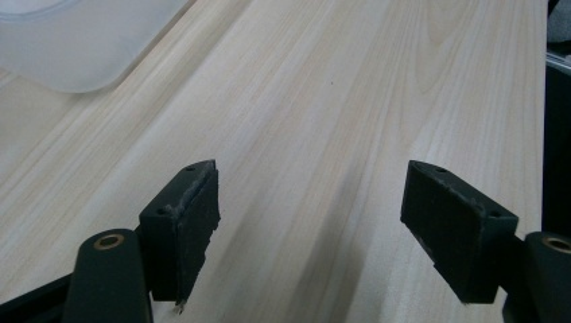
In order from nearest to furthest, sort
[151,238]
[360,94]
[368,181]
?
[151,238] → [368,181] → [360,94]

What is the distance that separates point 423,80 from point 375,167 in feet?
0.225

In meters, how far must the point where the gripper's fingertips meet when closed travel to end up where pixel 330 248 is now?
0.033

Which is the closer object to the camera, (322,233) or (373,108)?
(322,233)

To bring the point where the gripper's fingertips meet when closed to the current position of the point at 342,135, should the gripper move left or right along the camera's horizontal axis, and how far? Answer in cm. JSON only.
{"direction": "right", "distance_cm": 1.9}

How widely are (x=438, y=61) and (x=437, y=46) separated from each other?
0.043 feet

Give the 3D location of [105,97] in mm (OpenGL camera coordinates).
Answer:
(-91, 33, -147)

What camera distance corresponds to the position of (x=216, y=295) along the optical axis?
113mm

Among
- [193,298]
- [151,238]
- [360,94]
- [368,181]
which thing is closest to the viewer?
[151,238]

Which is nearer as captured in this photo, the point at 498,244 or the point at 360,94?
the point at 498,244

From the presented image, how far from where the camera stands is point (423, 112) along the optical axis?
0.160 metres

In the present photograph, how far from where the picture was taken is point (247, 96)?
6.10 inches

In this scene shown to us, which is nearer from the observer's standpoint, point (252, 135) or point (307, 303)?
point (307, 303)

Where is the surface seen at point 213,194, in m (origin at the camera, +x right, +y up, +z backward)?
(-0.022, -0.010, -0.091)

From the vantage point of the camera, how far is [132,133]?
0.459 feet

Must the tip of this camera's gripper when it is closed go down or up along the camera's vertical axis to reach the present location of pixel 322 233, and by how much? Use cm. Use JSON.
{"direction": "down", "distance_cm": 2.4}

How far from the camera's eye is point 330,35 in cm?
18.0

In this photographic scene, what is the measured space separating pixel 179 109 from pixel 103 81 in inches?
1.45

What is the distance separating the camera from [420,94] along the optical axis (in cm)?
16.5

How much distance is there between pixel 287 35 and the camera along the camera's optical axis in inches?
6.95

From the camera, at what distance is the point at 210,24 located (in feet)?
0.575

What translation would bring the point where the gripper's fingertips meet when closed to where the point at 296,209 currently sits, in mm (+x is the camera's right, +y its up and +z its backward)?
(-5, -14, -17)

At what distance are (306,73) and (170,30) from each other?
0.084 metres

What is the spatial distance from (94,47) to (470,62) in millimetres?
204

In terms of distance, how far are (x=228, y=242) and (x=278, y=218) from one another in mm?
23

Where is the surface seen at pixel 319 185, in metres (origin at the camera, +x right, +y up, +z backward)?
(0.016, -0.011, -0.136)

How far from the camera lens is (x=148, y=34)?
6.00 inches
